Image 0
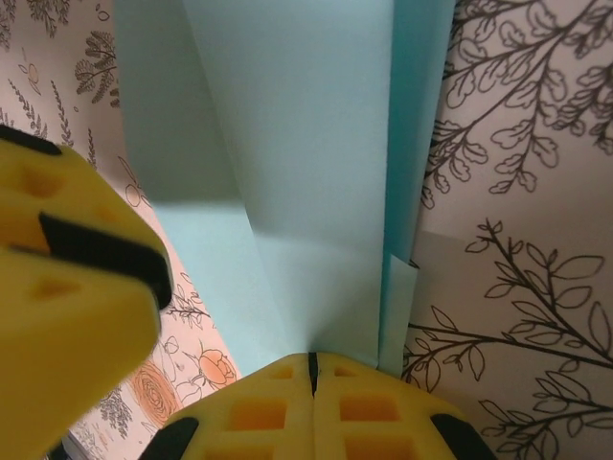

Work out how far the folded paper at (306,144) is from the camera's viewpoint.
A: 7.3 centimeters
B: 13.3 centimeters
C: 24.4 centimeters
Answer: A
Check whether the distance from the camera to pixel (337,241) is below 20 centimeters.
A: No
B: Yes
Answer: B
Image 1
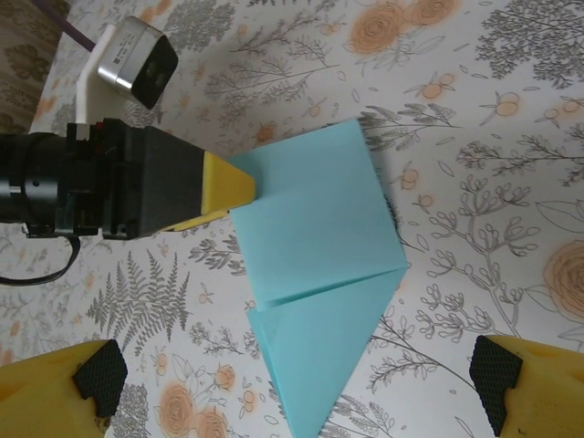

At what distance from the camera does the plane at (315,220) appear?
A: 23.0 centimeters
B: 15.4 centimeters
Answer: A
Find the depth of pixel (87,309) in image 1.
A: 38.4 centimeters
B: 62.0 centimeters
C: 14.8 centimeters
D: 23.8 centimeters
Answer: A
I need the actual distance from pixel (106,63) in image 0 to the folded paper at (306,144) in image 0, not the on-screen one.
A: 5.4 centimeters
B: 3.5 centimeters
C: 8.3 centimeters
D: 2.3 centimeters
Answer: C
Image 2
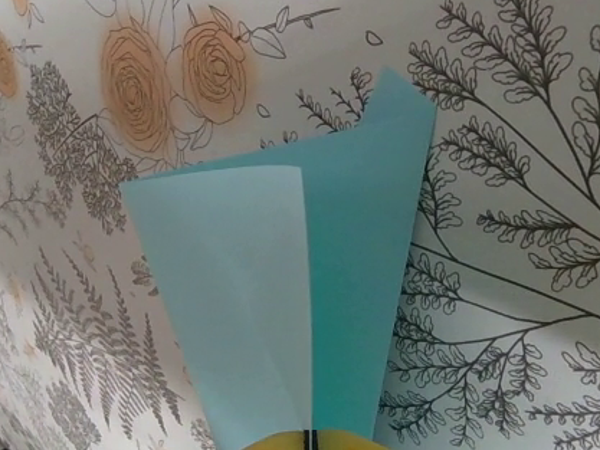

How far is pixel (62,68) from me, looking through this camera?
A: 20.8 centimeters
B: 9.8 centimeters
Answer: A
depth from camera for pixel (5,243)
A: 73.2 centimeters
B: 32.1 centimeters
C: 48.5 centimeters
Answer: B
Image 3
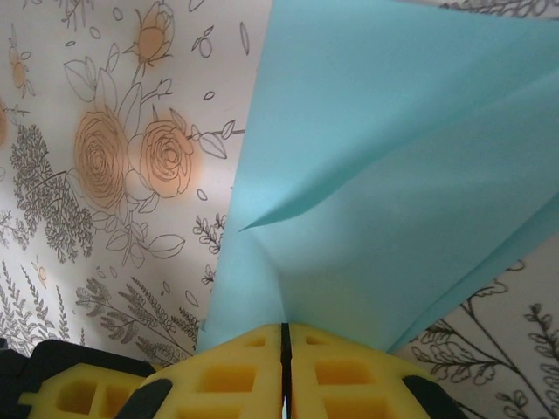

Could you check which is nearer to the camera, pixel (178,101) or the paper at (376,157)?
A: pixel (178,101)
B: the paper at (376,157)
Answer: B
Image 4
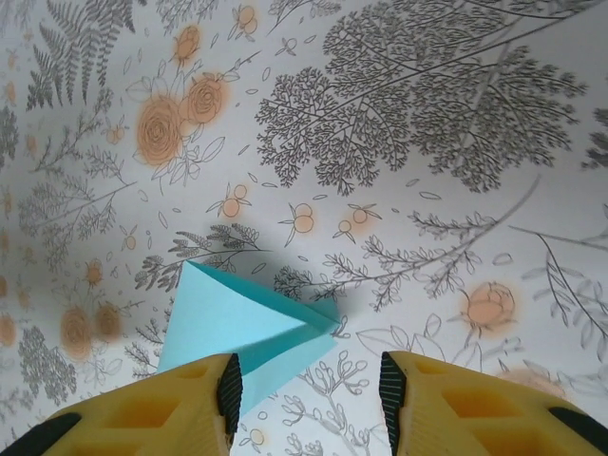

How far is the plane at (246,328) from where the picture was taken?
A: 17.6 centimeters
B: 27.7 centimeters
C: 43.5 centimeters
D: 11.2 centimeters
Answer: A
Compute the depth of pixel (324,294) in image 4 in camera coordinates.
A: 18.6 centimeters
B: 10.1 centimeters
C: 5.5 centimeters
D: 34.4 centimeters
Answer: A
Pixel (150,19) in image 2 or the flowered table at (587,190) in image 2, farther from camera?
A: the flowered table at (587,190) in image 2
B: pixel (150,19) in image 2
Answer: B
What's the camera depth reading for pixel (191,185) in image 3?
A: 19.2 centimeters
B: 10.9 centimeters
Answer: B
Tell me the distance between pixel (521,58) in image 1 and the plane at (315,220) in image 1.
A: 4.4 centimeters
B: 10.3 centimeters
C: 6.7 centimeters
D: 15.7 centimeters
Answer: D
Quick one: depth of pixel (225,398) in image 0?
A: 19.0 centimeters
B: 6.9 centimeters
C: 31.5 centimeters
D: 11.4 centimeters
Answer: B
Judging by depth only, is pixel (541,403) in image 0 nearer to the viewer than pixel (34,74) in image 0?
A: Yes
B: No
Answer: A
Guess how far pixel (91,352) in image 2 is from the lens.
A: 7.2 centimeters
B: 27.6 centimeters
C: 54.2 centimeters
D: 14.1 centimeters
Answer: B
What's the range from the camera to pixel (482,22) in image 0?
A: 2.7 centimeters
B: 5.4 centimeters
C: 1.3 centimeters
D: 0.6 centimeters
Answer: B
